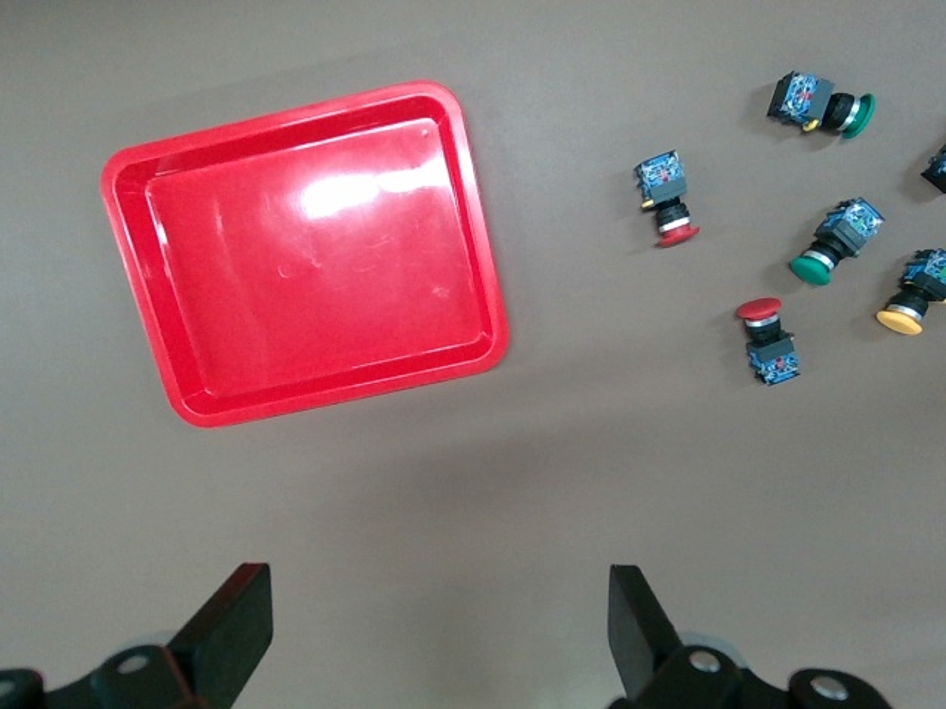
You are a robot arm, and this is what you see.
The approach-axis offset between the TCP and the red tray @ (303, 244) is 40 cm.
The sideways and vertical offset from the gripper's axis to the red tray is 16 cm left and 14 cm up.
